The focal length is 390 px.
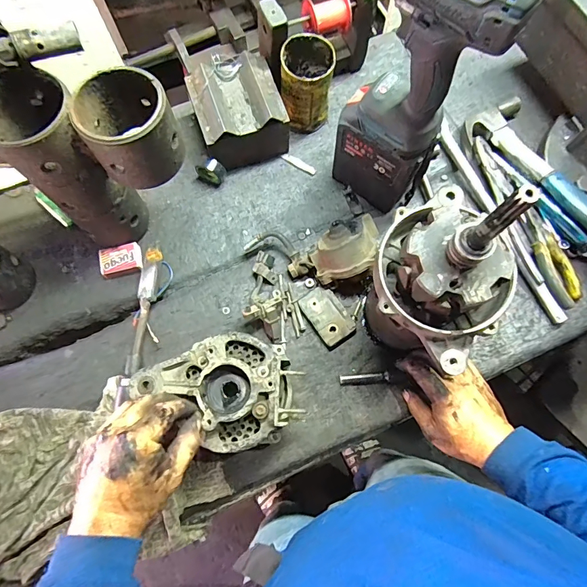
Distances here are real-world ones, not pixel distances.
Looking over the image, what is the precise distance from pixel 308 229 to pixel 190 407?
1.000ft

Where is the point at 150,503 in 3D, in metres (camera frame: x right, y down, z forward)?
(-0.122, 0.179, 0.336)

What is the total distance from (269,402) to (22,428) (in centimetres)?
32.0

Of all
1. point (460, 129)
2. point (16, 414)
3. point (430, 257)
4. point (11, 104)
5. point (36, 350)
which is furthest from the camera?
point (460, 129)

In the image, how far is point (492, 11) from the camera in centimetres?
28.6

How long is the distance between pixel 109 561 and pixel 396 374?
0.356 m

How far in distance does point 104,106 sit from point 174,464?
36.5cm

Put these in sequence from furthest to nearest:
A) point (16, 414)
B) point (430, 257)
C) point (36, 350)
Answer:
point (36, 350)
point (16, 414)
point (430, 257)

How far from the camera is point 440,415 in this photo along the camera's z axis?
44.6 cm

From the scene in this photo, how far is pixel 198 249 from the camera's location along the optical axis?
1.870 ft

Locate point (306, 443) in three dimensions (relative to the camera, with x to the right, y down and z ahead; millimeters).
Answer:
(17, 193, 505)

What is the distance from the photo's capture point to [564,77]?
56.3 centimetres

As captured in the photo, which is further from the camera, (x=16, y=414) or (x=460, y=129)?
(x=460, y=129)

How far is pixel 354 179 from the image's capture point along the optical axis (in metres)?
0.570

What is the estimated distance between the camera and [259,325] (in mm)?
543

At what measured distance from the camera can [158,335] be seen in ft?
1.778

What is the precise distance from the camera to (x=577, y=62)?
53.6cm

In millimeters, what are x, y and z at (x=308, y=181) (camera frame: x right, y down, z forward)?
(22, -171, 601)

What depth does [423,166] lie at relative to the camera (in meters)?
0.496

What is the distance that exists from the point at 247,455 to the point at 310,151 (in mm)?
452

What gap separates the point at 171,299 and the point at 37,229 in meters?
0.225

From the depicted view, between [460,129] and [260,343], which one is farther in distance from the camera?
[460,129]
